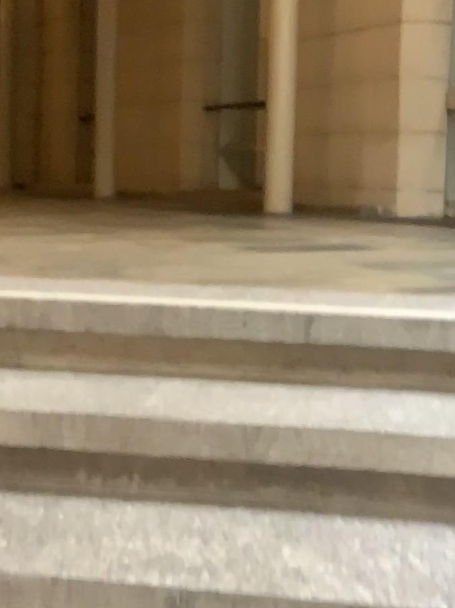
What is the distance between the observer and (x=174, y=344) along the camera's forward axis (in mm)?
2227

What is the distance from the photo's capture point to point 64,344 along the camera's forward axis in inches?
90.1

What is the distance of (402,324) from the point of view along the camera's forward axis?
210cm

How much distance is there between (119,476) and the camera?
2.01 m

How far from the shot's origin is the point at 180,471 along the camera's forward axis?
2015 millimetres

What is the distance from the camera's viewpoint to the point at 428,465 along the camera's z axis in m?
1.85
